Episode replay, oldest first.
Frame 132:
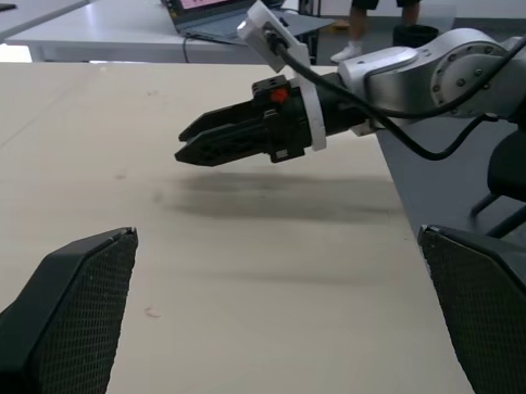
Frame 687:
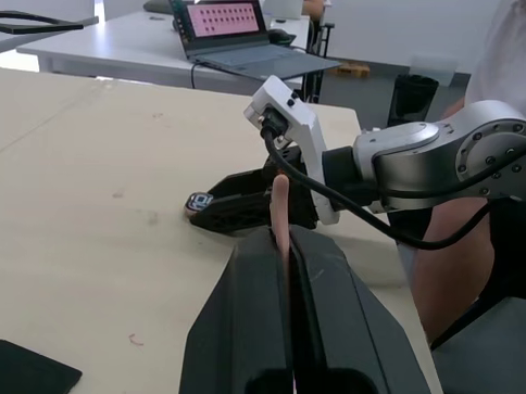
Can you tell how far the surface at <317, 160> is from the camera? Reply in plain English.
The surface at <317, 160> lies at roughly 30.3cm from the camera.
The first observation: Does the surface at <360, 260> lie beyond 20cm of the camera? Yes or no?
yes
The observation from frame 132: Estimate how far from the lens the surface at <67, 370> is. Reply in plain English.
The surface at <67, 370> appears at a camera distance of 6.6cm.
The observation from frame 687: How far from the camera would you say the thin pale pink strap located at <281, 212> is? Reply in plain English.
The thin pale pink strap located at <281, 212> sits 9.1cm from the camera.
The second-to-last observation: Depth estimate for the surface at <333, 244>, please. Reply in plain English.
The surface at <333, 244> has a depth from the camera of 30.0cm.
